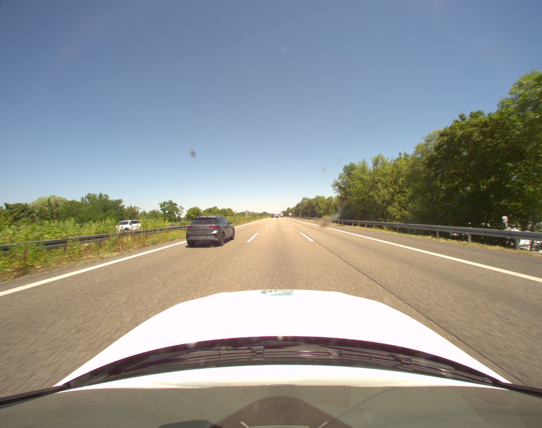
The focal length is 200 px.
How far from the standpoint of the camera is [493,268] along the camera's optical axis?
18.0ft

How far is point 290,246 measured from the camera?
1017cm

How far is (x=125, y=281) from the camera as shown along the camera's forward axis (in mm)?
4850

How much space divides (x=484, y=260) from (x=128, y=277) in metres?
10.5

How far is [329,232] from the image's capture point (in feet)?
58.9

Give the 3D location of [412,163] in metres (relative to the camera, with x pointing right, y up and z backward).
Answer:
(12.44, 4.34, -18.26)

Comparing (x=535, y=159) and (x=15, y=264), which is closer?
(x=15, y=264)

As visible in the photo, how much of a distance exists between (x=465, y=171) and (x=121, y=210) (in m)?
50.9

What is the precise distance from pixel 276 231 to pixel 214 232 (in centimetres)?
1090

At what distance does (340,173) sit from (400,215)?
13.8m

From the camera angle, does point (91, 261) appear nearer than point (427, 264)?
No

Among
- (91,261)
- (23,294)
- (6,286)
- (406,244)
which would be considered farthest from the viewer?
(406,244)

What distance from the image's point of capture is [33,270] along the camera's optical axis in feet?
19.5

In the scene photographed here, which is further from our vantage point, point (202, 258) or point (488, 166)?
point (488, 166)

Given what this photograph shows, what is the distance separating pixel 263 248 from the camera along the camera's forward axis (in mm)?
9571

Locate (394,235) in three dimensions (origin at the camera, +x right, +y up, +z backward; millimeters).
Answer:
(8325, -1576, -14073)

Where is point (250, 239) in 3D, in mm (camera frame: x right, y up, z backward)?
(-1559, -1714, -13019)

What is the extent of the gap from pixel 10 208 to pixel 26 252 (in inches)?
1281

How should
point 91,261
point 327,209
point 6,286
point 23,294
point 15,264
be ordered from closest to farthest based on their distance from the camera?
point 23,294 → point 6,286 → point 15,264 → point 91,261 → point 327,209

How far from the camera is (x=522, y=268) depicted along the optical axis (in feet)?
18.2

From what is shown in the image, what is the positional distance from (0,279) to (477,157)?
2069cm

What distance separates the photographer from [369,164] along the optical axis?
23808 mm

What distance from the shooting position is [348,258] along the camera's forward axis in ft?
23.1
